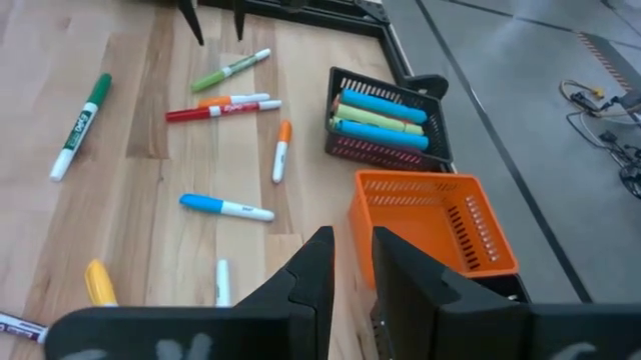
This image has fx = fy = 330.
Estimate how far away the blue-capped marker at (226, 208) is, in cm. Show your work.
Physical span ≈ 8.7 cm
Endpoints: (181, 198), (272, 218)
Span in the image = √((272 − 181)² + (218 − 198)²) = 93 px
Depth = focal length × physical span / span in the image = 330 × 8.7 / 93 = 30.9 cm
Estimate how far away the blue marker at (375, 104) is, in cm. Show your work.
Physical span ≈ 11.8 cm
Endpoints: (342, 95), (426, 118)
Span in the image = √((426 − 342)² + (118 − 95)²) = 87 px
Depth = focal length × physical span / span in the image = 330 × 11.8 / 87 = 44.8 cm
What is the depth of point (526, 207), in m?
1.759
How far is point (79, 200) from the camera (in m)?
0.282
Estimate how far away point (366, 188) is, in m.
0.341
